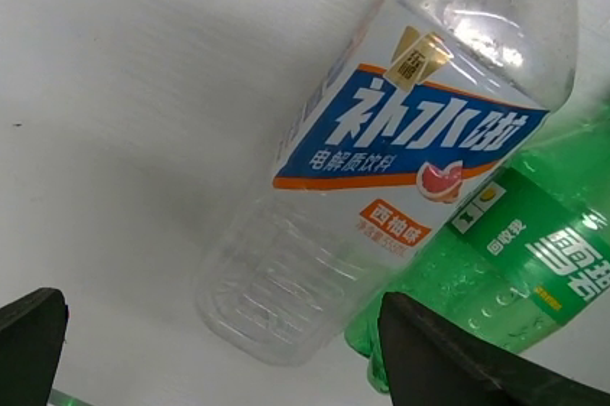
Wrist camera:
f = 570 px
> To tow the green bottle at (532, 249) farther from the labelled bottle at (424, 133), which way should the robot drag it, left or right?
Right
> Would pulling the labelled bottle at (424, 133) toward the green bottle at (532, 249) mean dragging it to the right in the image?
Yes
